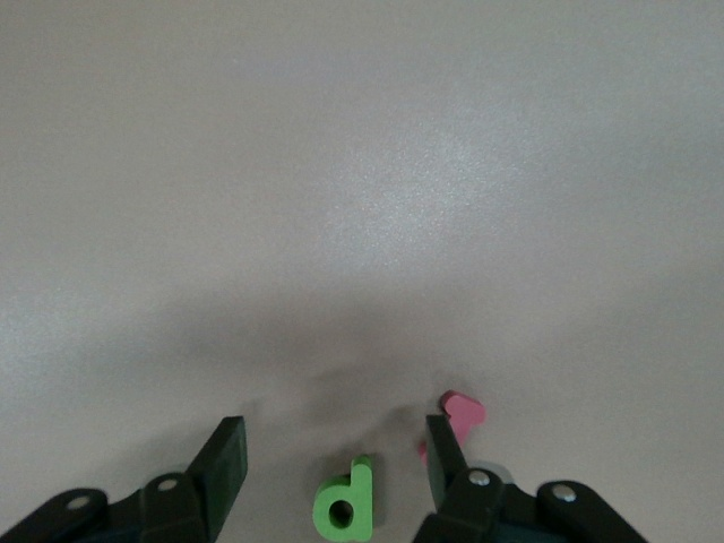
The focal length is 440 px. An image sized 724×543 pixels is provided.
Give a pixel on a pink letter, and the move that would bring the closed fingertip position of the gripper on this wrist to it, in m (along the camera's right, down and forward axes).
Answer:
(463, 413), offset (0.050, -0.004, 0.009)

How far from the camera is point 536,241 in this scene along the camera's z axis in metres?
0.176

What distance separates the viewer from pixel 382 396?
0.180 m

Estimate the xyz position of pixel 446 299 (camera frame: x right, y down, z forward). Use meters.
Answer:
(0.033, 0.011, 0.177)

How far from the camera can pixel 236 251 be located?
0.177m

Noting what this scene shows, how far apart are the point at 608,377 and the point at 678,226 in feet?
0.220

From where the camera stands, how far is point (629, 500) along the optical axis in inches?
7.09

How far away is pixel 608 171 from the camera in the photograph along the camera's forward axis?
0.175 meters

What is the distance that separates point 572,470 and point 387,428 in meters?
0.079

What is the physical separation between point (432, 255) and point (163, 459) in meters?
0.140

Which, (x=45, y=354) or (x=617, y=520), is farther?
(x=45, y=354)

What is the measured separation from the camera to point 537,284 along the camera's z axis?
6.96 inches

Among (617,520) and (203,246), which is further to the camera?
(203,246)

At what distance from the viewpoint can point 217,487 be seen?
0.125 metres

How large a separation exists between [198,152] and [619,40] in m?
0.174

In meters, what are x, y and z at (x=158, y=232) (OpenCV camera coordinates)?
(-0.083, -0.017, 0.177)

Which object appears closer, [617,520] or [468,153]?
[617,520]

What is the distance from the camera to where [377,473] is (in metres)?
0.181
